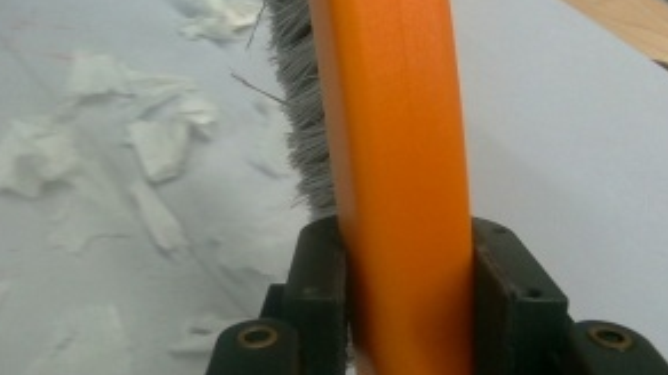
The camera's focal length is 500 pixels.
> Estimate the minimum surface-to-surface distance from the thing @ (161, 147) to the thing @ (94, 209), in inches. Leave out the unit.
0.6
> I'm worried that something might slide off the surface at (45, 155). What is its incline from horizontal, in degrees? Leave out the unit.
5
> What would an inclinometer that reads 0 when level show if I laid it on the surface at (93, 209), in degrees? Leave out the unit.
5
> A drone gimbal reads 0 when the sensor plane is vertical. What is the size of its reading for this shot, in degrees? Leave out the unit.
57
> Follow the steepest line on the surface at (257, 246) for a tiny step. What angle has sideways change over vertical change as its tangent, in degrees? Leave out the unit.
90
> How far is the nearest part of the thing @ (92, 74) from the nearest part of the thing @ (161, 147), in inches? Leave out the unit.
1.0
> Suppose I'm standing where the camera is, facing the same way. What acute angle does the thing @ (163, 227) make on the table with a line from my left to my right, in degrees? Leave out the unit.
57
